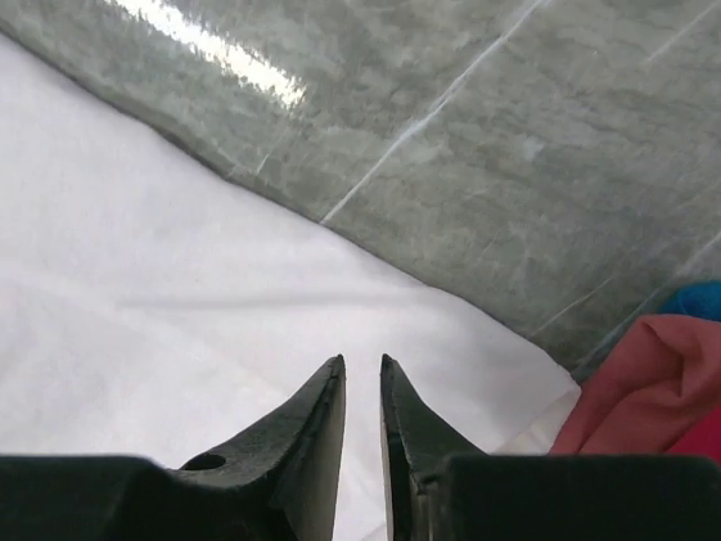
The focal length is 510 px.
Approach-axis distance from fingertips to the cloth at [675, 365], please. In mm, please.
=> 16 millimetres or so.
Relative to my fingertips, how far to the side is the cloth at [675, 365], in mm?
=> For the cloth at [675, 365]: 109 millimetres right.
